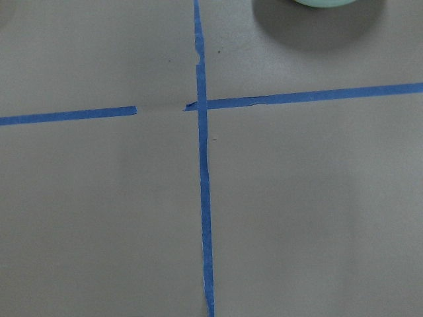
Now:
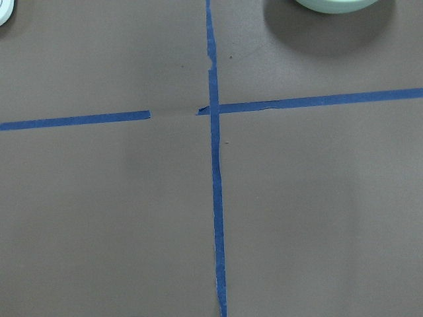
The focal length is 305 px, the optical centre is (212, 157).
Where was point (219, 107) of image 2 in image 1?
[207, 103]
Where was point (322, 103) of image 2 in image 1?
[312, 98]
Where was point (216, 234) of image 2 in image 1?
[204, 232]
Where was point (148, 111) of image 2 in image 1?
[134, 107]
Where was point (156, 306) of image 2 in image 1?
[143, 306]
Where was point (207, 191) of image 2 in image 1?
[194, 189]
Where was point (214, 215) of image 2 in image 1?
[202, 213]
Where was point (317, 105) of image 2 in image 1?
[306, 101]
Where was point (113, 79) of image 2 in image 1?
[98, 74]
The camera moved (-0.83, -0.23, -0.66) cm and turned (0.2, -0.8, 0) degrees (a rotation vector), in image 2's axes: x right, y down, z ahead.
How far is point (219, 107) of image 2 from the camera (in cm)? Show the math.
In image 1: (207, 103)
Lens distortion: small
Corrected for the turn = (207, 103) rotated by (-0.2, 0.8, 0) degrees = (211, 104)
Parallax in x = 211 − 219 = -8 px, too small to triangulate
Estimated depth ≈ 33.2 cm
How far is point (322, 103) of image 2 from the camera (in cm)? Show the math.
In image 1: (312, 98)
Lens distortion: small
Corrected for the turn = (312, 98) rotated by (-0.2, 0.8, 0) degrees = (317, 99)
Parallax in x = 317 − 322 = -5 px, too small to triangulate
Estimated depth ≈ 31.8 cm
